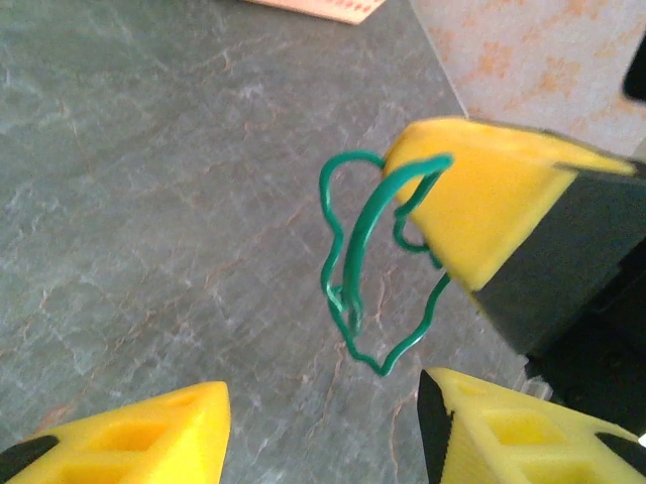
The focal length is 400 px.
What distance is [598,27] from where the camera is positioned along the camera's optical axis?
501mm

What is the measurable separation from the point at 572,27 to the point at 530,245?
584 millimetres

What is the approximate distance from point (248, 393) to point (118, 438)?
14.8 centimetres

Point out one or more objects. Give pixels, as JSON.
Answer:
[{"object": "green cable", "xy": [355, 253]}]

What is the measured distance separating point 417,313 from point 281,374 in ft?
0.47

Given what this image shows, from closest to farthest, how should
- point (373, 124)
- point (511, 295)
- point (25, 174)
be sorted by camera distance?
point (511, 295) → point (25, 174) → point (373, 124)

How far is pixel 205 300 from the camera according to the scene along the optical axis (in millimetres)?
214

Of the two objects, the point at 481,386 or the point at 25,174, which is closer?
the point at 481,386

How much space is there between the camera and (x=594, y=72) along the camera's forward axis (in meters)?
0.52

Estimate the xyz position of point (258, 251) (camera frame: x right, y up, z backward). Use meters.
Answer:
(-0.037, -0.005, -0.246)

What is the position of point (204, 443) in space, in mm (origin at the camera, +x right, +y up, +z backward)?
(-22, -39, -77)

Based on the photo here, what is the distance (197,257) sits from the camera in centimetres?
21.9

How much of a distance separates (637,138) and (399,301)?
1.429ft

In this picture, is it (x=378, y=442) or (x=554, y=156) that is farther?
(x=378, y=442)

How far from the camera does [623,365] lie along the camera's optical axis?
107mm

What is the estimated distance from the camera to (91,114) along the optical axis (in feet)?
0.68

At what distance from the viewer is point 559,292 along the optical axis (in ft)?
0.34

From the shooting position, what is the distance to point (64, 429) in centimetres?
6.9
